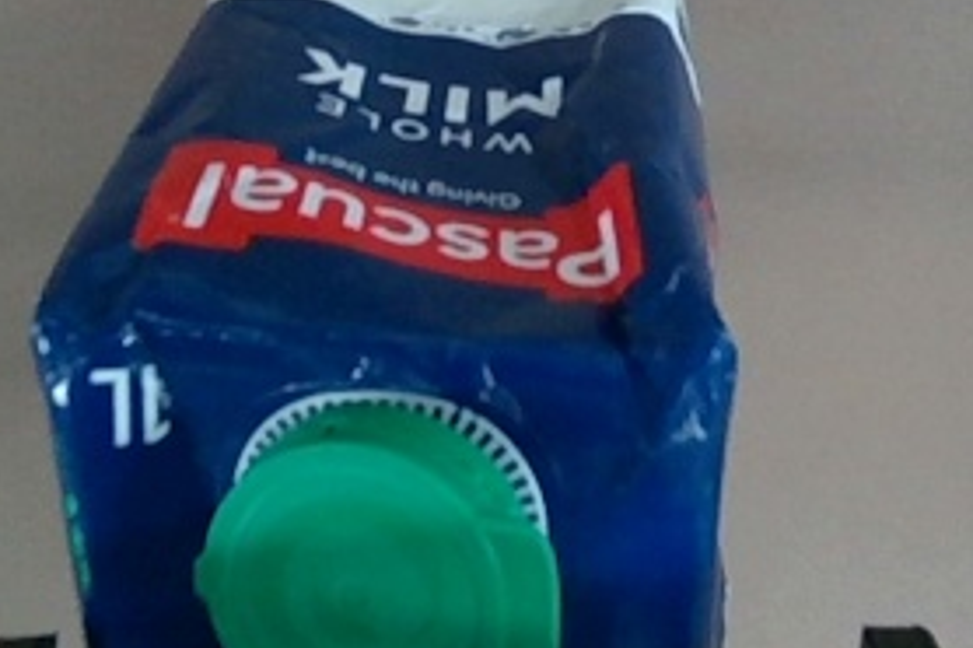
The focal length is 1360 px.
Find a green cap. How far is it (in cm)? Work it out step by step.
Location: (376, 565)
Edges: (197, 588), (553, 555)
Size in pixels = √((553 − 197)² + (588 − 555)²) = 358 px
True size ≈ 3.4 cm
Distance from the camera = focal length × true size / size in pixels = 1360 × 3.4 / 358 = 12.9 cm
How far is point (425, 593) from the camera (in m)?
0.125
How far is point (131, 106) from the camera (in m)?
0.324
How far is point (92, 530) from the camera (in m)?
0.136
